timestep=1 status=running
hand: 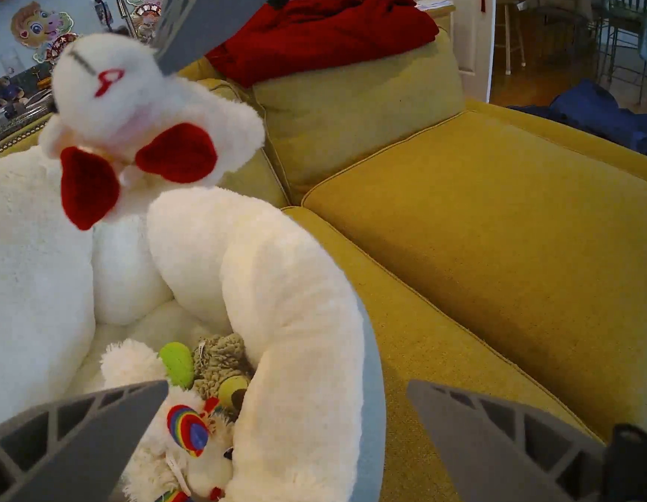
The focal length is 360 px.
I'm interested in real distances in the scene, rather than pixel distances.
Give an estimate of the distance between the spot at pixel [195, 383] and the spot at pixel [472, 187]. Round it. roughly 60cm
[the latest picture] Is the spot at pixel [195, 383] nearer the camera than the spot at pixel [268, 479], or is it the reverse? the spot at pixel [268, 479]
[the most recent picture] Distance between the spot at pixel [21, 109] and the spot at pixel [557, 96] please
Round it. roughly 318cm
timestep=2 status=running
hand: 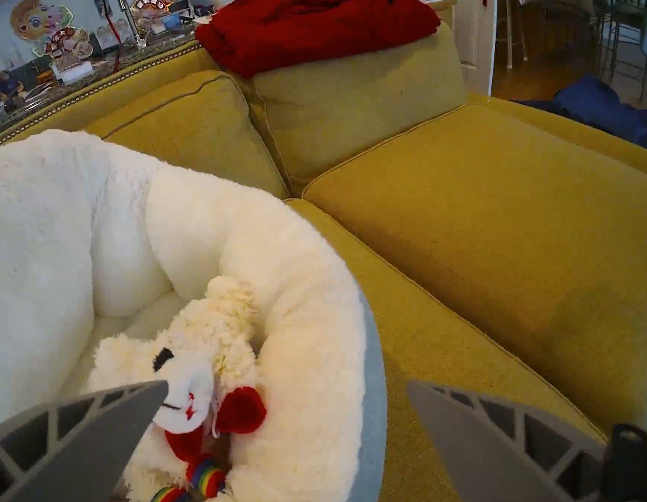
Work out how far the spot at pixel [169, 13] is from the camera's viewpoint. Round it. roughly 169cm
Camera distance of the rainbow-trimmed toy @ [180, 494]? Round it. roughly 21cm
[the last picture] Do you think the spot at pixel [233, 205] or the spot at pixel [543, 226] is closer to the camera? the spot at pixel [233, 205]
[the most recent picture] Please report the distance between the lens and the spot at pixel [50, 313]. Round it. roughly 27cm
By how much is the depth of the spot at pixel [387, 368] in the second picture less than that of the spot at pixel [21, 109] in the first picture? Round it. 77cm
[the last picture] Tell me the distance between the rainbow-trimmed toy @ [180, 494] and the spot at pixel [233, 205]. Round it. roughly 25cm
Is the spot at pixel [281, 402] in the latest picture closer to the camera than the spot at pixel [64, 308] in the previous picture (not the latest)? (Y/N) Y
